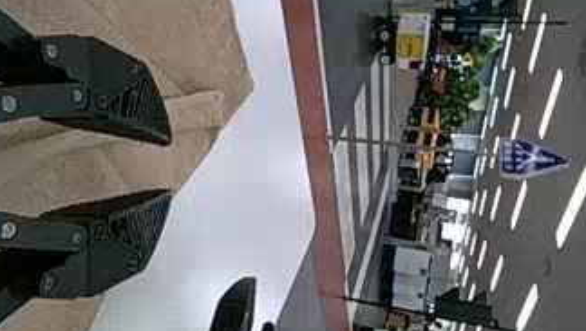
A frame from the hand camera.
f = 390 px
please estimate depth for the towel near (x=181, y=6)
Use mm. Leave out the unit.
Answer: 422
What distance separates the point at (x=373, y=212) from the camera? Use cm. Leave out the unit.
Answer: 702.2
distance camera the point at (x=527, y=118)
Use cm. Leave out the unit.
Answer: 779.7
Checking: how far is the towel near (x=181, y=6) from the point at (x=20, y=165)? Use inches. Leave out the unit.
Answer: 9.1
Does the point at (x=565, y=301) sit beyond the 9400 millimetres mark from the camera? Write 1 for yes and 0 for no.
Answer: 0
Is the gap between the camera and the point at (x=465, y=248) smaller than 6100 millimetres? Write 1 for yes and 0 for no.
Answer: 0
